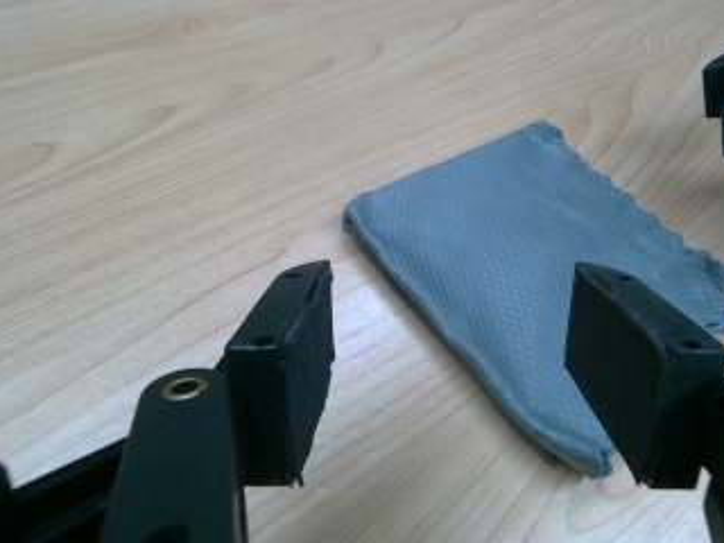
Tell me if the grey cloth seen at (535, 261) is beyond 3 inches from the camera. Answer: yes
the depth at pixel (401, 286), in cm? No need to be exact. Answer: Estimated at 17 centimetres.
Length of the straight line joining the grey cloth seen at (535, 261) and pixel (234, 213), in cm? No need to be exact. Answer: Estimated: 12 centimetres.
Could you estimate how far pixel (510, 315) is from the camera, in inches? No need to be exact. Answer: Maybe 7 inches.
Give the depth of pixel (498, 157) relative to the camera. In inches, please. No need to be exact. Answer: 9 inches, roughly.
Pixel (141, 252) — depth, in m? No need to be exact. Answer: Approximately 0.18 metres.
